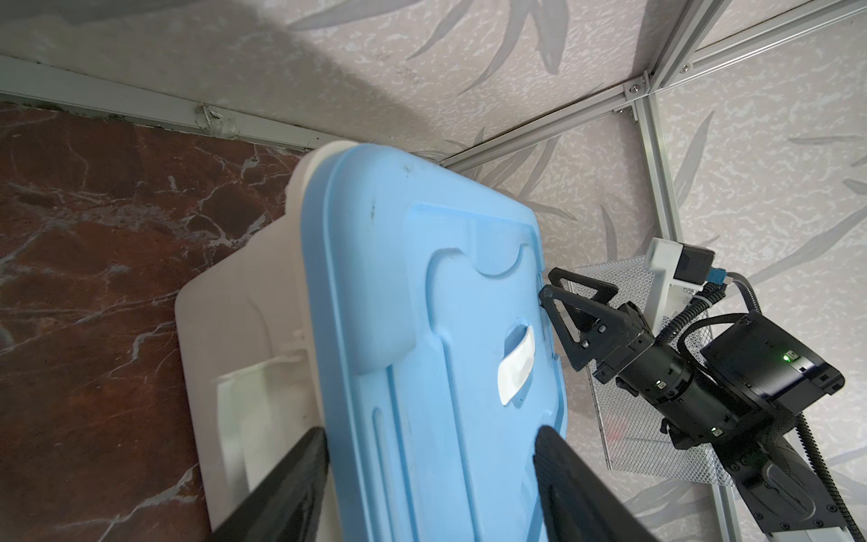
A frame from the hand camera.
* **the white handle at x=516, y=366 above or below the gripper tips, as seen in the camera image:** above
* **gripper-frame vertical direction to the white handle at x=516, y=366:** down
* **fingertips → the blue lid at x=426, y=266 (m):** 0.063
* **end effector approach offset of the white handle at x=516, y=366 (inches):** 4.0
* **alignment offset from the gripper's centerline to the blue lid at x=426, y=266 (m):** 0.001 to the left, 0.031 up
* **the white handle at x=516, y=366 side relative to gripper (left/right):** right
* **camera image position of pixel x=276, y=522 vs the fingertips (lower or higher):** lower
